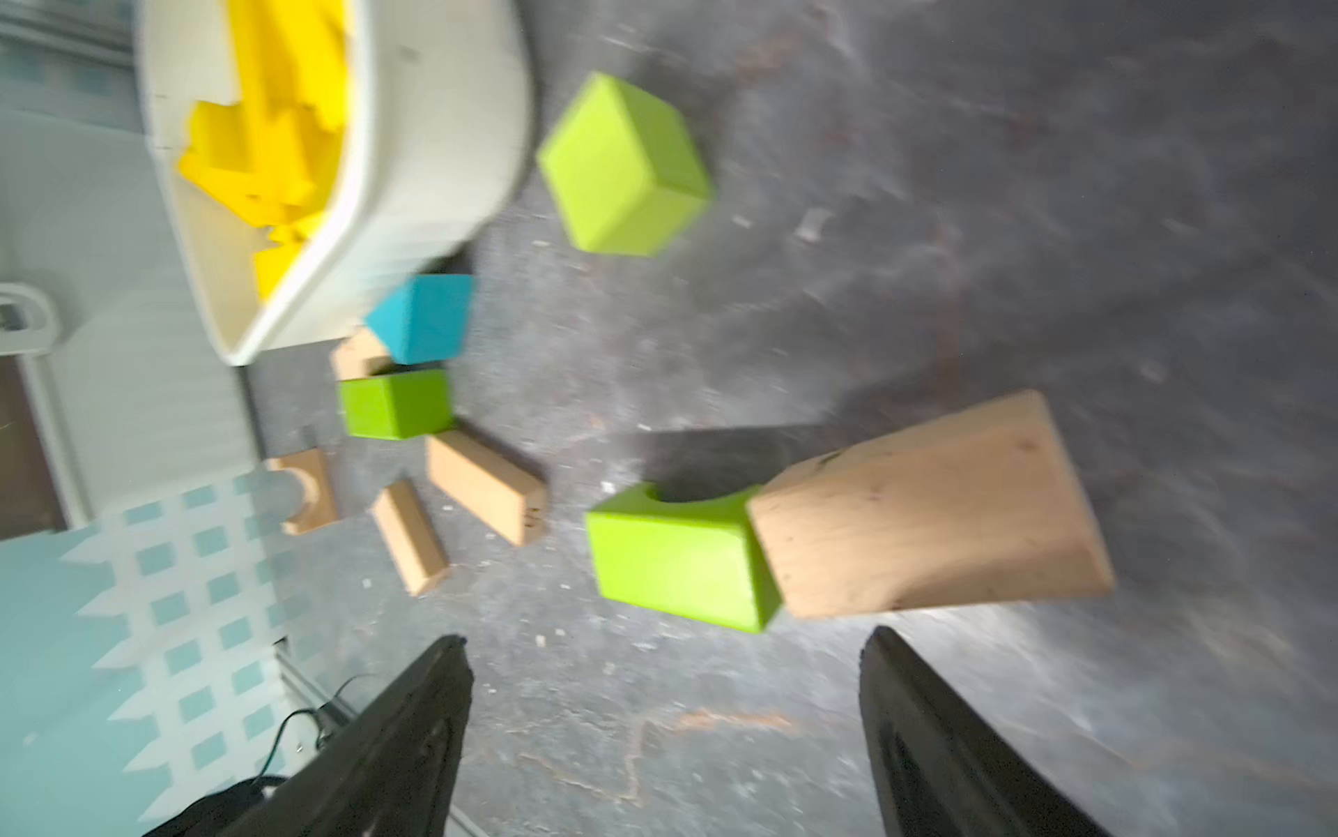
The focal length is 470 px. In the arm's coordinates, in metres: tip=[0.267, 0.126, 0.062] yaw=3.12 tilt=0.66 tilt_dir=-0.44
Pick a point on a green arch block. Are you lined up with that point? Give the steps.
Green arch block: pixel (673, 558)
Spot straight below the gripper: (736, 590)
Error right in the picture ~ -0.020 m
Error up in the picture ~ 0.002 m
Picture right, in the arm's axes = (cos(yaw), sin(yaw)) = (cos(3.12), sin(3.12)) = (-1.000, 0.022)
Picture up, in the arm's axes = (-sin(yaw), cos(yaw)) = (-0.022, -1.000)
Move = error right * picture right + error up * picture up = -0.020 * (-1.000, 0.022) + 0.002 * (-0.022, -1.000) = (0.020, -0.002) m
Goal = tip + move = (0.267, 0.126) + (0.020, -0.002) = (0.287, 0.124) m
Distance to move = sqrt(0.020**2 + (-0.002)**2) = 0.02010 m
Lined up (within 0.02 m)? 0.02010 >= 0.02, so no
